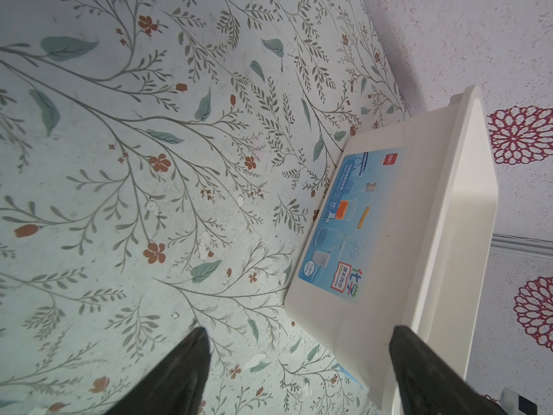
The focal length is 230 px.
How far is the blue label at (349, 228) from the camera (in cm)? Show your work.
Actual span ≈ 18.0 cm
Edges: (329, 292), (375, 151)
Apparent span = √((375 − 329)² + (292 − 151)²) = 148 px
Depth = focal length × actual span / apparent span = 230 × 18.0 / 148 = 28.0 cm
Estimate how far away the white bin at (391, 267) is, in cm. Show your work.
Actual span ≈ 27.7 cm
Edges: (366, 386), (416, 116)
Apparent span = √((416 − 366)² + (386 − 116)²) = 275 px
Depth = focal length × actual span / apparent span = 230 × 27.7 / 275 = 23.2 cm
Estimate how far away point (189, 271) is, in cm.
23.3
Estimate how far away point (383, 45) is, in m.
0.442
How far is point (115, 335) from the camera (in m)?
0.197
